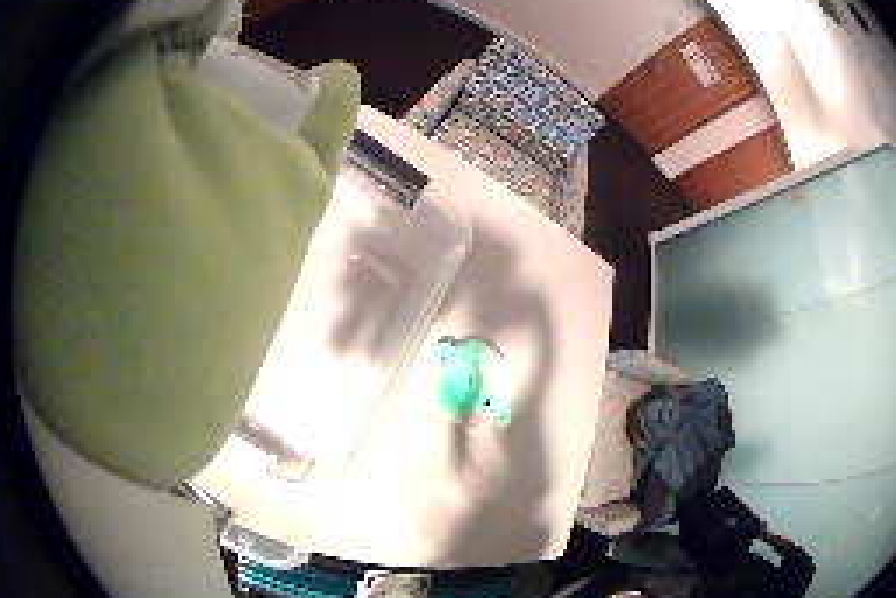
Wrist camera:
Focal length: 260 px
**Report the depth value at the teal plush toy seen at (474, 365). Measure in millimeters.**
385 millimeters

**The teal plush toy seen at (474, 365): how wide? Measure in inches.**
4.1 inches

